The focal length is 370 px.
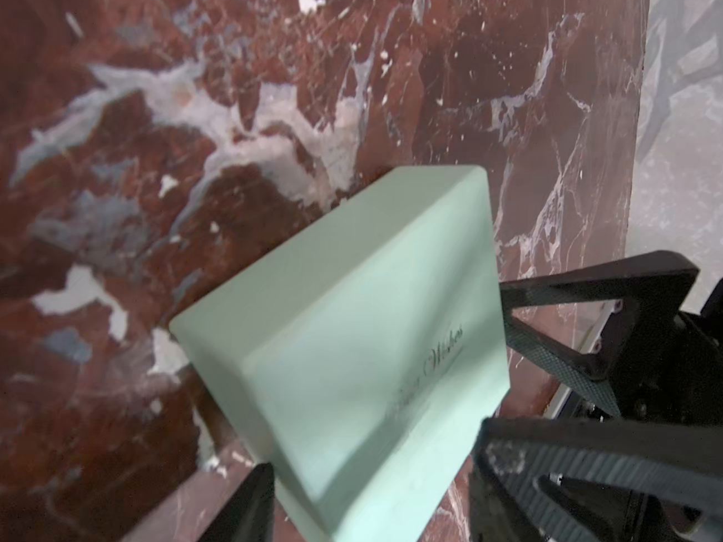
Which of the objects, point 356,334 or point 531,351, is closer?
point 356,334

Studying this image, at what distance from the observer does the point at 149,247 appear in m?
0.085

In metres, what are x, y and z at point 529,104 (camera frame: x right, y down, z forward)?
(0.096, -0.089, 0.211)

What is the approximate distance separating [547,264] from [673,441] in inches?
8.43

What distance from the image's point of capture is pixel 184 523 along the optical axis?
0.332 feet

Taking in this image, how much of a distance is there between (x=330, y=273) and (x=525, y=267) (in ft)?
0.647

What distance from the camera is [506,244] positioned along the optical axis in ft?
0.716

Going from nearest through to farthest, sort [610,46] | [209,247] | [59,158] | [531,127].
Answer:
[59,158] → [209,247] → [531,127] → [610,46]

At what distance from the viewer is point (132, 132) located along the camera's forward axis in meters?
0.080

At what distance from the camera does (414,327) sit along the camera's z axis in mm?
99

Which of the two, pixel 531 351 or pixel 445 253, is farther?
pixel 531 351

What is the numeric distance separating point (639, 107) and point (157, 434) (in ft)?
1.741

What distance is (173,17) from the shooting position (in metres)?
0.081

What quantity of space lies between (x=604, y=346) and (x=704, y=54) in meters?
0.445

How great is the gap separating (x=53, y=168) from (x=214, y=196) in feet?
0.101

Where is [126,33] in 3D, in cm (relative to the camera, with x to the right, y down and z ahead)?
(-4.7, -4.5, 7.6)

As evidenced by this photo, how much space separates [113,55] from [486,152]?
15.7 cm

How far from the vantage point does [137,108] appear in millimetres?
80

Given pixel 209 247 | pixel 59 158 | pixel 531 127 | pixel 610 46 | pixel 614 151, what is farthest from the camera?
pixel 614 151

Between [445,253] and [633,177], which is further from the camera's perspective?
[633,177]

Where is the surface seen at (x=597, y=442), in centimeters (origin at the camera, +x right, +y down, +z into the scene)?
(5.3, 3.6, 8.2)

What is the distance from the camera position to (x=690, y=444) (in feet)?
0.248

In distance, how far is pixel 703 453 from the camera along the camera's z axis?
0.241 feet
